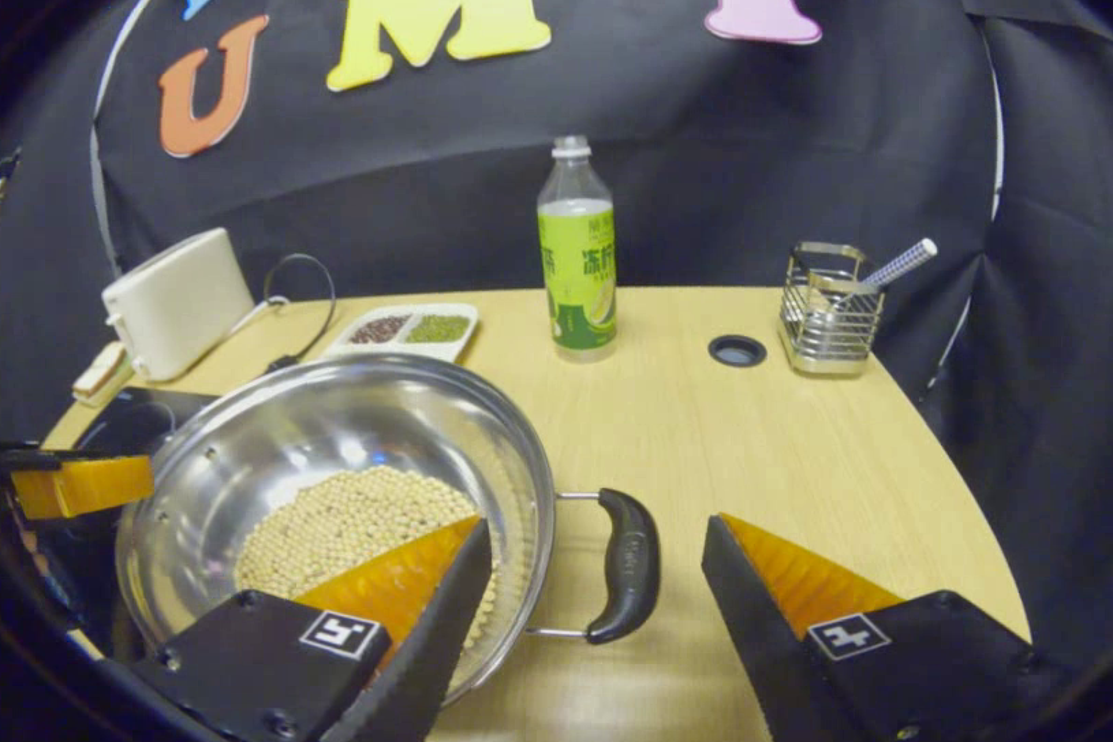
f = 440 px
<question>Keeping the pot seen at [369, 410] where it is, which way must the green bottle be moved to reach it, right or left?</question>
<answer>left</answer>
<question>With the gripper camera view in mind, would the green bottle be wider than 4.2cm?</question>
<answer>yes</answer>
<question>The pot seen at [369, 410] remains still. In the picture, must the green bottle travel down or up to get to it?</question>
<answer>down</answer>
